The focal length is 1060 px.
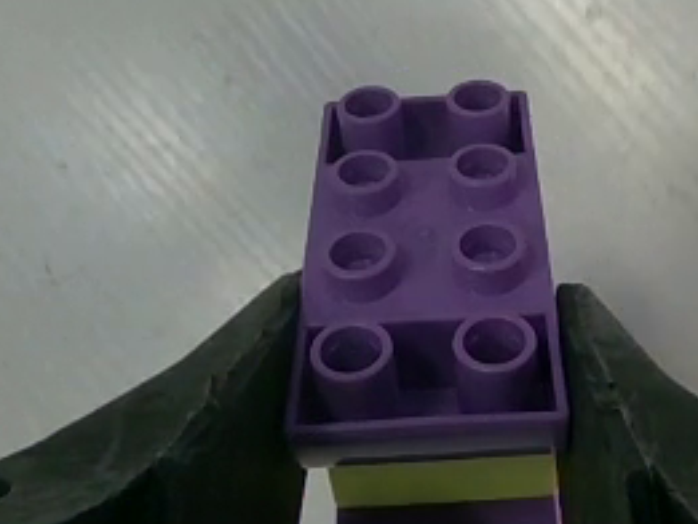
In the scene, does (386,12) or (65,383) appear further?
(65,383)

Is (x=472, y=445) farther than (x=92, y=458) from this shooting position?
Yes

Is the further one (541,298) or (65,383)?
(65,383)

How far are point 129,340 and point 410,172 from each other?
0.560 ft

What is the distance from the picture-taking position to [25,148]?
1.024ft

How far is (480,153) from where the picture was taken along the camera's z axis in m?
0.14

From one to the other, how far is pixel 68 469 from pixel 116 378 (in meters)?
0.22

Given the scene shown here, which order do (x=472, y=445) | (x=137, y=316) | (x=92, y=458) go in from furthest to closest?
(x=137, y=316)
(x=472, y=445)
(x=92, y=458)

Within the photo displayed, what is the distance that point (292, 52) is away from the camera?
285 millimetres

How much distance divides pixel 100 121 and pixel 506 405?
0.694 feet

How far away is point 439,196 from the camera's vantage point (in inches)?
5.62

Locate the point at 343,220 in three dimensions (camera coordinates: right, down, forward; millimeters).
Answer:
(0, -6, 142)

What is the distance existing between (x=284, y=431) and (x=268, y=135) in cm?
17.5

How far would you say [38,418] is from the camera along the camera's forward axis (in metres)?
0.31

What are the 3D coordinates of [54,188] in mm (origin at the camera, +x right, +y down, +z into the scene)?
(-83, -21, 309)

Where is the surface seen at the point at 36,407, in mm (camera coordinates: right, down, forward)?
(-87, 40, 310)

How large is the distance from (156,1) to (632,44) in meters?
0.13

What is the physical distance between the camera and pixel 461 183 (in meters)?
0.14

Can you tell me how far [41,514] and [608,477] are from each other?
44 mm

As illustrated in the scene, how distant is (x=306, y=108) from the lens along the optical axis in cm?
28.4

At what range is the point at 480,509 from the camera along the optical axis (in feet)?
0.45

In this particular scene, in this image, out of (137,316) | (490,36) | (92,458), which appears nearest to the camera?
(92,458)

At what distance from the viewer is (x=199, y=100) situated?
0.29 meters
